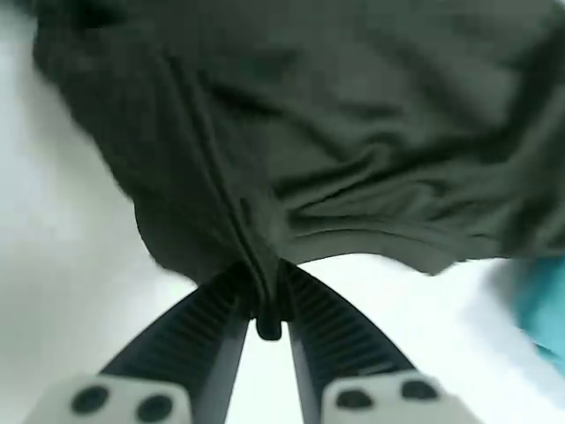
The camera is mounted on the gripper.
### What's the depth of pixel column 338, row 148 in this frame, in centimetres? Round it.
19 centimetres

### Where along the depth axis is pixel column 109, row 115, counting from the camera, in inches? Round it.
7 inches

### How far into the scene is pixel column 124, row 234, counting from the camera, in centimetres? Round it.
20 centimetres

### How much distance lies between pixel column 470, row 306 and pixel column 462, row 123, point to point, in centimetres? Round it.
10 centimetres

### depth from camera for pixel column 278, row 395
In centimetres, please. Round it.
21 centimetres

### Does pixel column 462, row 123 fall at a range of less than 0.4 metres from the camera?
yes

